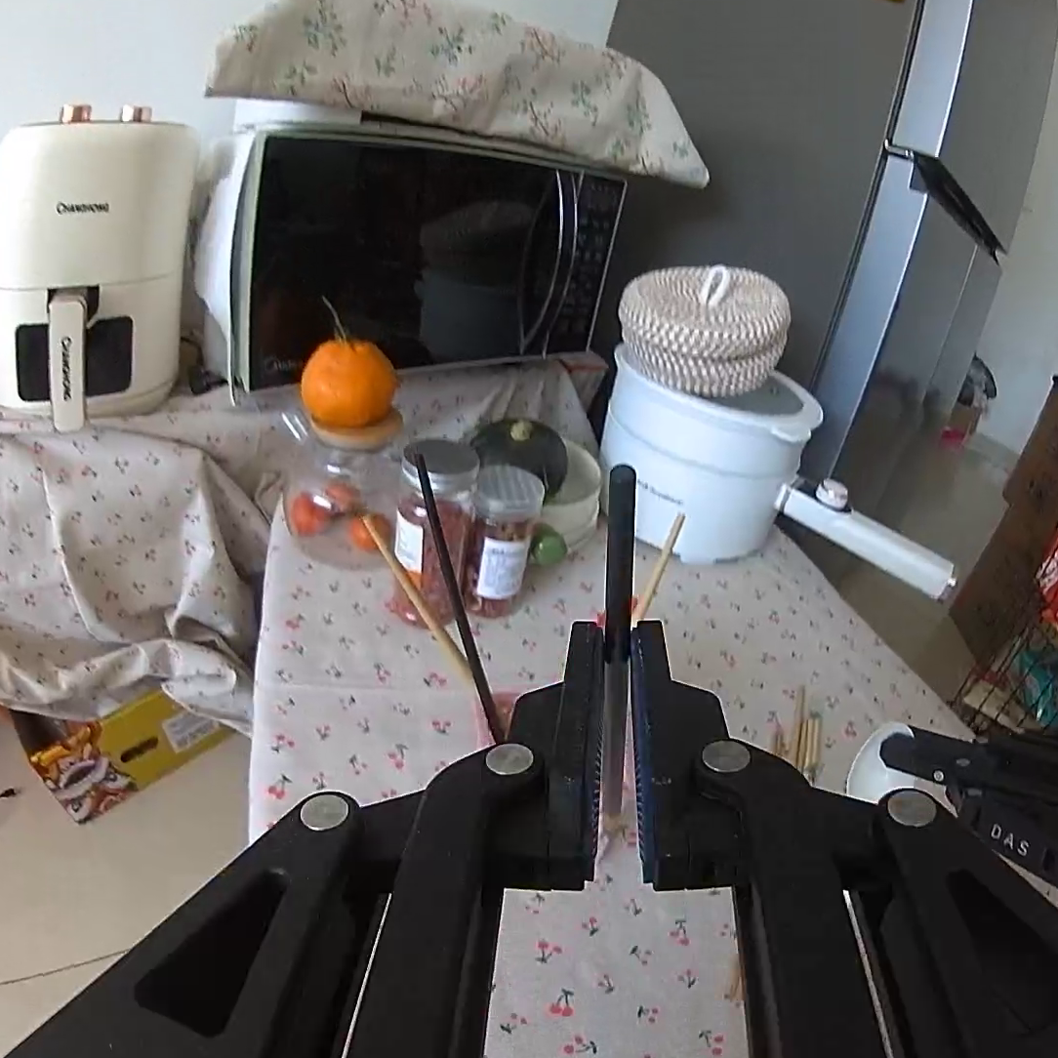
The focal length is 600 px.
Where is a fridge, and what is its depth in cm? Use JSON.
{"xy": [832, 121], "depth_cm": 65.6}
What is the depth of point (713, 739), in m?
0.086
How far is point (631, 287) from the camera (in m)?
0.575
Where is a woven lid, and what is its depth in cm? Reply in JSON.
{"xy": [702, 327], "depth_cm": 52.0}
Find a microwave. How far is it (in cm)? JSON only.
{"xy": [432, 259], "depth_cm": 57.3}
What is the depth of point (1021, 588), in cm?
104.1
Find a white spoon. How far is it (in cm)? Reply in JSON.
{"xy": [876, 771], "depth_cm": 25.9}
